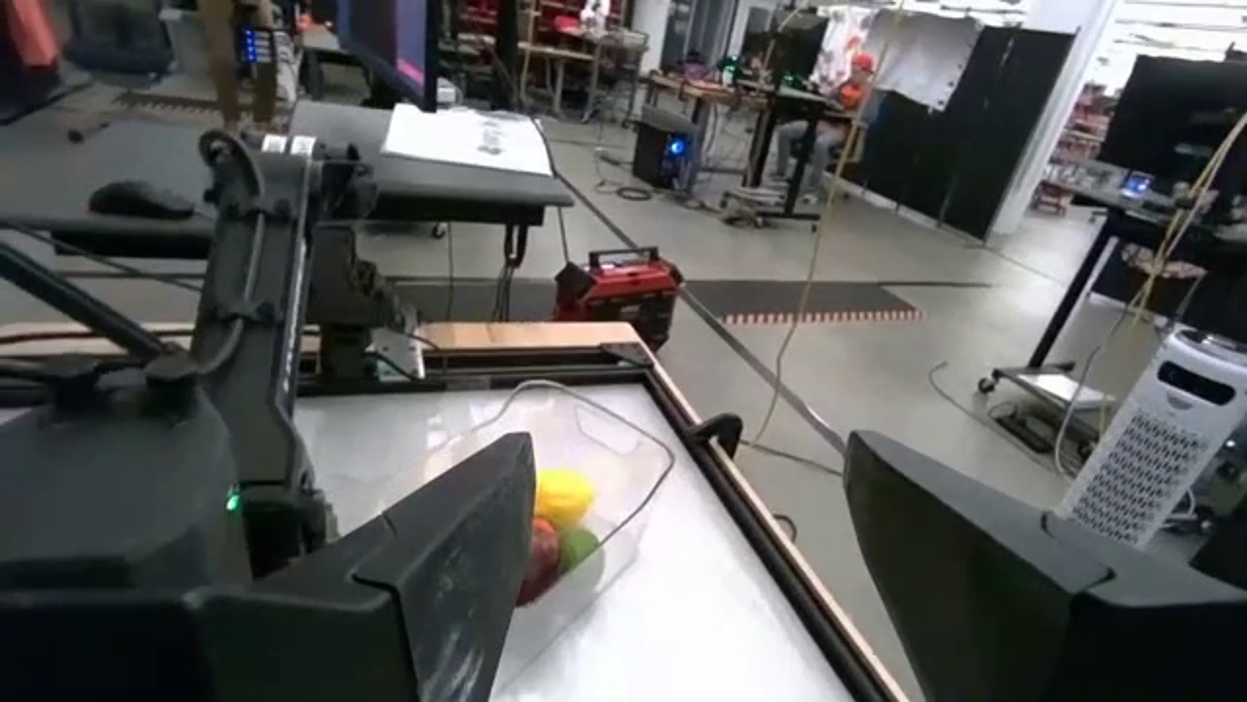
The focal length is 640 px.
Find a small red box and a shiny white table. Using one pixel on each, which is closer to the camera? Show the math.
Small red box: pixel (620, 293), depth ~ 276.3 cm
Shiny white table: pixel (723, 615), depth ~ 54.0 cm
Comparison: 54.0 < 276.3
Closer: shiny white table
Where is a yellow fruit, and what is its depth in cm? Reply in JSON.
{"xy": [560, 496], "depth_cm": 55.8}
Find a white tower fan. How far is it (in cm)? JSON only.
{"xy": [1154, 445], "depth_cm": 137.5}
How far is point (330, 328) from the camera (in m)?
0.68
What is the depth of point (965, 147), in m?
5.42
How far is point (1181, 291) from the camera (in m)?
2.77
